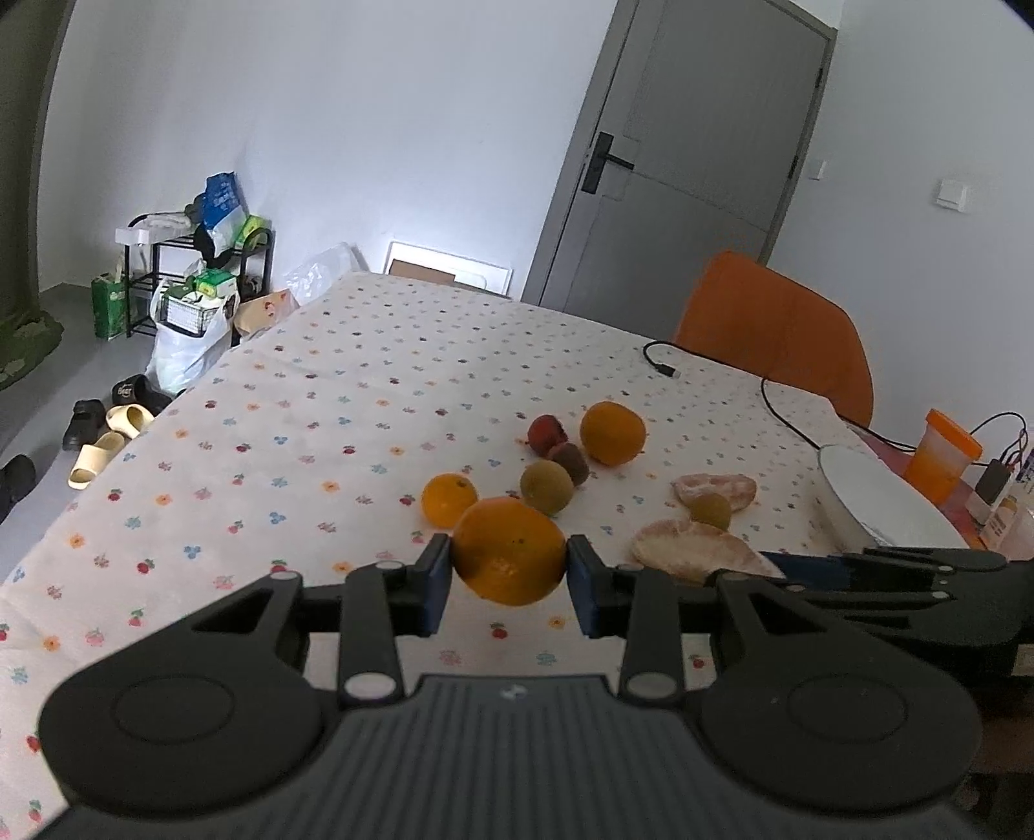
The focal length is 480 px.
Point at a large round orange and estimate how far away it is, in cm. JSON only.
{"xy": [508, 552], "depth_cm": 13.7}
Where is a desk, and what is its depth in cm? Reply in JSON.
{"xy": [324, 400], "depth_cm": 27.3}
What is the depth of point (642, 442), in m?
0.297
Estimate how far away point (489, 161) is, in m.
1.484
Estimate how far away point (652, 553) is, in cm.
21.9
